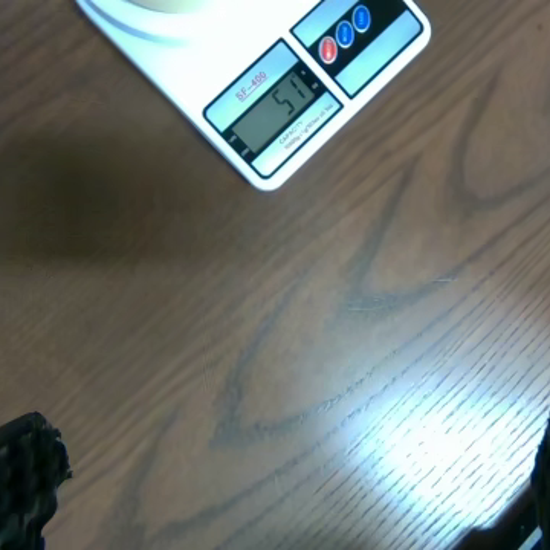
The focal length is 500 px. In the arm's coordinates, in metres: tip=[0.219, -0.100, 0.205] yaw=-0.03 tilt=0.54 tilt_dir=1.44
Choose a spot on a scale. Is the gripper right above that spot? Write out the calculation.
Scale: pixel (271, 67)
Spot straight below the gripper: (281, 358)
Offset right in the picture ≈ -0.009 m
Offset up in the picture ≈ 0.174 m
Picture right, in the arm's axes = (cos(yaw), sin(yaw)) = (cos(-0.03), sin(-0.03)) = (1.000, -0.030)
Picture up, in the arm's axes = (-sin(yaw), cos(yaw)) = (0.030, 1.000)
Move = offset right × picture right + offset up × picture up = -0.009 × (1.000, -0.030) + 0.174 × (0.030, 1.000) = (-0.004, 0.174) m
Goal = tip + move = (0.219, -0.100) + (-0.004, 0.174) = (0.215, 0.074) m
Distance to move = √((-0.004)² + 0.174²) = 0.174 m
Lined up (within 0.02 m)? 0.174 ≥ 0.02, so no
